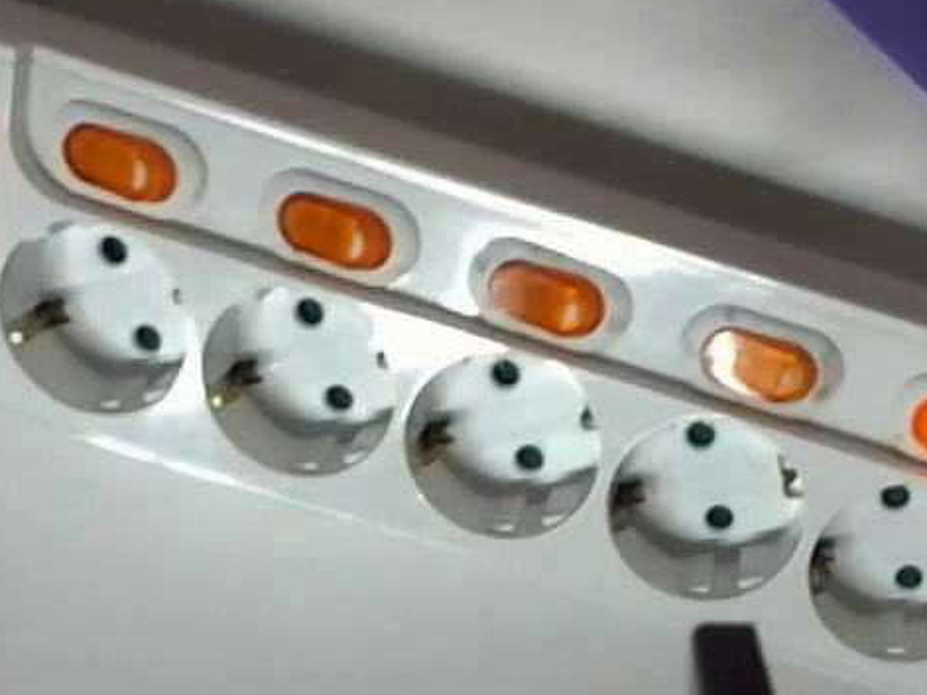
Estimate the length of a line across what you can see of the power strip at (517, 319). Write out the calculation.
Real size ≈ 7.8 cm
Opposite edges: (447, 549), (563, 173)
Size in pixels = √((563 − 447)² + (549 − 173)²) = 393 px
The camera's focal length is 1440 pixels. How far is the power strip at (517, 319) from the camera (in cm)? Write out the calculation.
Distance from the camera = focal length × real size ÷ size in pixels = 1440 × 7.8 ÷ 393 = 28.6 cm
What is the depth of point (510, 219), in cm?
26.9
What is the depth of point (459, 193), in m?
0.268
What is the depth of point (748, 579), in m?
0.299
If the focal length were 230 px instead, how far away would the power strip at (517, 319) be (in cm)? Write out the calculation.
Distance from the camera = focal length × real size ÷ size in pixels = 230 × 7.8 ÷ 393 = 4.6 cm
